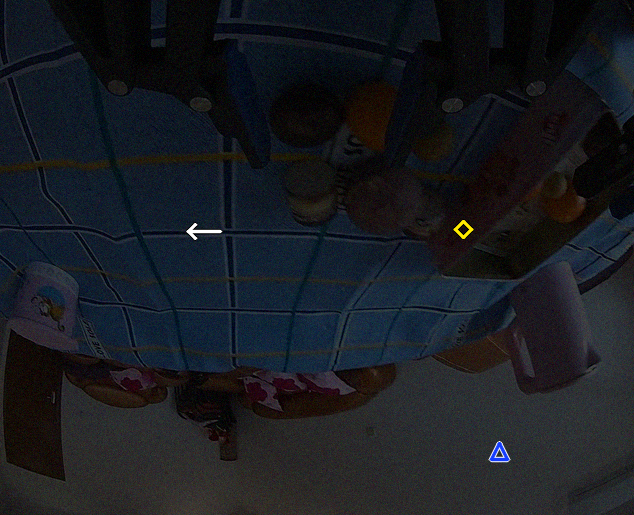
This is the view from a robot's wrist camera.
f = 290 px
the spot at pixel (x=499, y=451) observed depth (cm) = 158.7
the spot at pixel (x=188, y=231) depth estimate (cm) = 22.1
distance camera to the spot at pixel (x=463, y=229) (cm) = 20.9
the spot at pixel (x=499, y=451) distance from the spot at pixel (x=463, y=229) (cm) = 246.0
